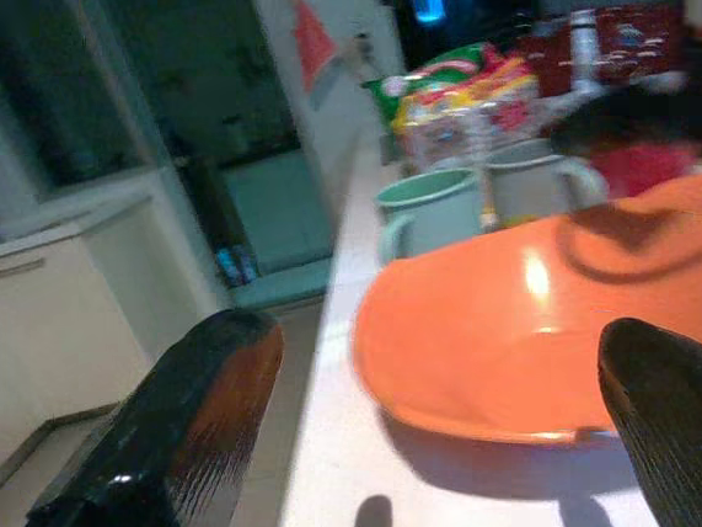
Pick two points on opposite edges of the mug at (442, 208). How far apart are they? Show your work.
Real size ≈ 7.5 cm
Edges: (386, 223), (481, 198)
Size in pixels = √((481 − 386)² + (223 − 198)²) = 98 px
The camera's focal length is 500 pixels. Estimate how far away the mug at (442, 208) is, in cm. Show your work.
Distance = focal length × real size ÷ size in pixels = 500 × 7.5 ÷ 98 = 38.3 cm
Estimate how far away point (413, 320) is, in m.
0.274
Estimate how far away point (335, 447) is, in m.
0.248
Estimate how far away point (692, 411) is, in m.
0.071
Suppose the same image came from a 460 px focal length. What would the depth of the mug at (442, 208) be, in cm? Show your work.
Distance = focal length × real size ÷ size in pixels = 460 × 7.5 ÷ 98 = 35.2 cm
